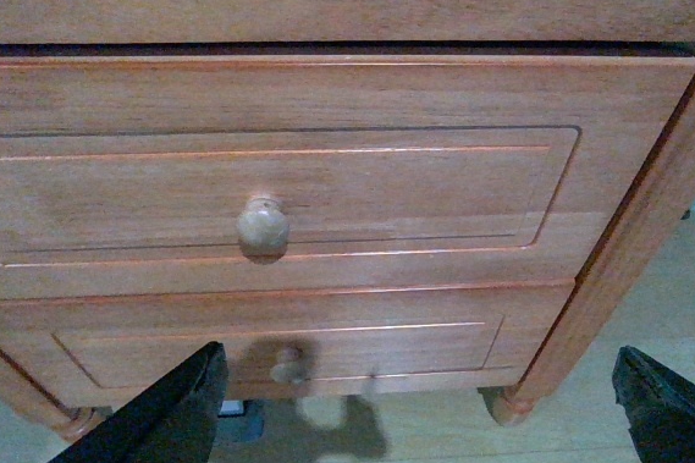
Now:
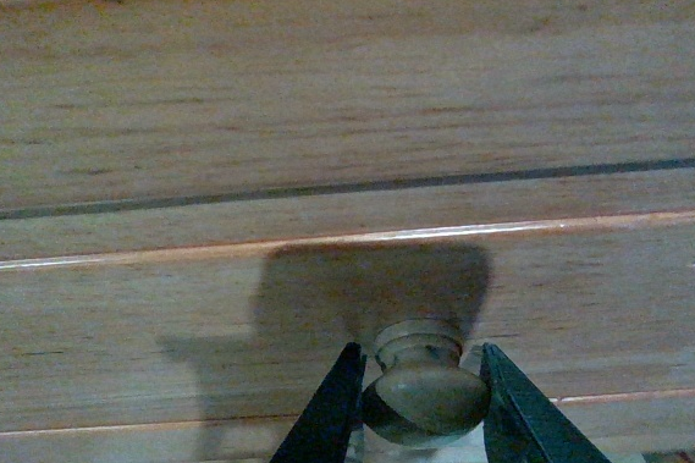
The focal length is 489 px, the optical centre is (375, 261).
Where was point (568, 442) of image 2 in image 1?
on the gripper
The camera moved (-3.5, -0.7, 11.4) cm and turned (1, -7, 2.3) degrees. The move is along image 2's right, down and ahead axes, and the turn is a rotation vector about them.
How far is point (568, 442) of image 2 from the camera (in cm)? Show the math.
Match in image 1: it moves with the camera, so can't triangulate
Depth ≈ 7.1 cm
